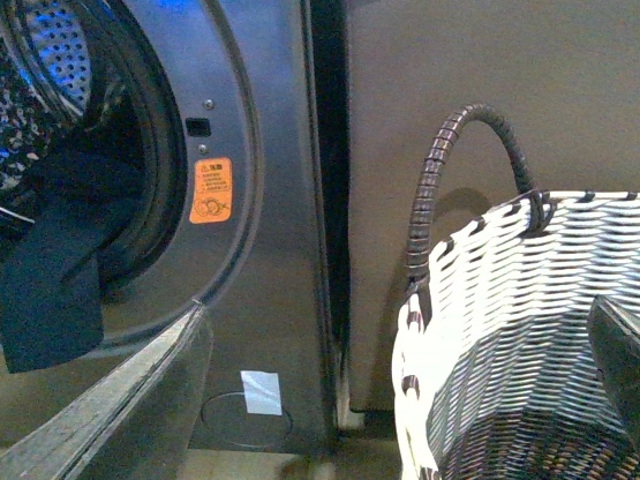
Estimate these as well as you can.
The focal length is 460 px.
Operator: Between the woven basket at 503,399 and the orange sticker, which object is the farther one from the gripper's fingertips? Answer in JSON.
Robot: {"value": "woven basket"}
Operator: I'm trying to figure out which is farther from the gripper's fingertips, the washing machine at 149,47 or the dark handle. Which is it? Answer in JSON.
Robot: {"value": "washing machine"}
